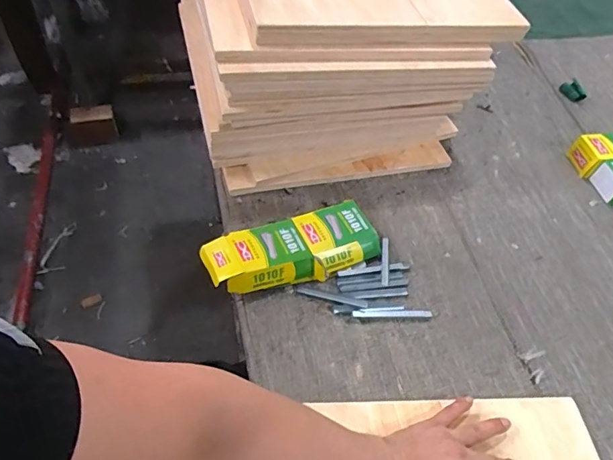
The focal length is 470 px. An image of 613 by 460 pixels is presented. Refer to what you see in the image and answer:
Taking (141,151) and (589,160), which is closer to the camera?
(589,160)

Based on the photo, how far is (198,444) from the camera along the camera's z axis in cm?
34.2

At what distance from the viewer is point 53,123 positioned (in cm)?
151.8

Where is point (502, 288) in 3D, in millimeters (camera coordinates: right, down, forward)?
(292, 87, 710)

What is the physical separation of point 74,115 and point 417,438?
4.746ft

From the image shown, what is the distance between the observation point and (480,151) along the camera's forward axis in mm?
892

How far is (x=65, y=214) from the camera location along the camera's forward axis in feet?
4.415

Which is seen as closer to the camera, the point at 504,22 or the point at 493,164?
the point at 504,22

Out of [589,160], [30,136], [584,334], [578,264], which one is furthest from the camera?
[30,136]

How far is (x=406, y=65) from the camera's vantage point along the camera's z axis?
26.05 inches

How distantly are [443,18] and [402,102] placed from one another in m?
0.127

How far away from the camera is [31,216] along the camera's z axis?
1252mm

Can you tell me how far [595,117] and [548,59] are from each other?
0.198 m

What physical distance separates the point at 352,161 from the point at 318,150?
67 millimetres

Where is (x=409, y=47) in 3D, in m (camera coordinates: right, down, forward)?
(0.141, -0.251, 0.652)

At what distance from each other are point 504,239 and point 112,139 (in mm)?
1277

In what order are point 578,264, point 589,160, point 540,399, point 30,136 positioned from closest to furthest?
point 540,399, point 578,264, point 589,160, point 30,136

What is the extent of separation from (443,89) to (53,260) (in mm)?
1100

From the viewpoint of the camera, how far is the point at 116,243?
52.08 inches

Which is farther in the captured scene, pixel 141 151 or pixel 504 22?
pixel 141 151

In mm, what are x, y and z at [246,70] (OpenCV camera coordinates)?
(-79, -209, 611)

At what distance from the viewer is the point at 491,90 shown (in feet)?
3.279

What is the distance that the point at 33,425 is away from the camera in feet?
0.788
